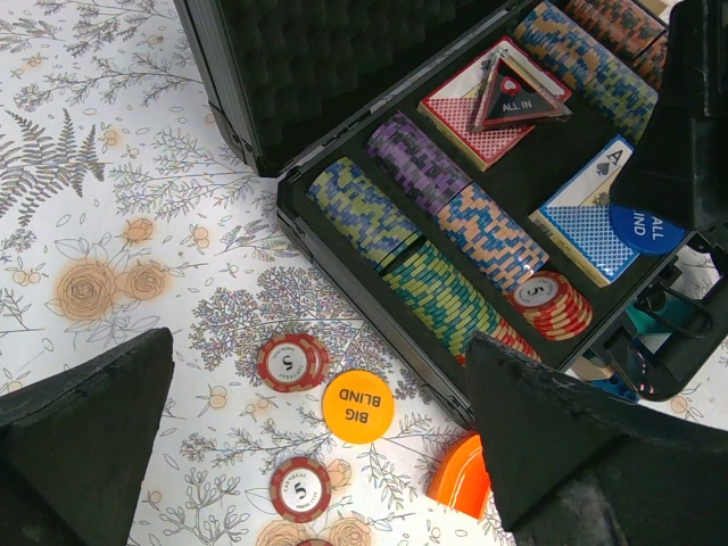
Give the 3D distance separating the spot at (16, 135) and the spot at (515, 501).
roughly 414 millimeters
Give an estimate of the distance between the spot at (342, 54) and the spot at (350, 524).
roughly 301 millimeters
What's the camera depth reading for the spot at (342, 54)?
roughly 310 millimeters
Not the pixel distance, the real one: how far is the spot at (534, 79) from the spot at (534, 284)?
roughly 142 millimeters
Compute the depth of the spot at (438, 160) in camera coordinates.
roughly 317 millimeters
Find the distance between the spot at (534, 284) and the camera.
roughly 325 millimeters
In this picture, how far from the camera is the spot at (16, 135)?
roughly 351 millimeters
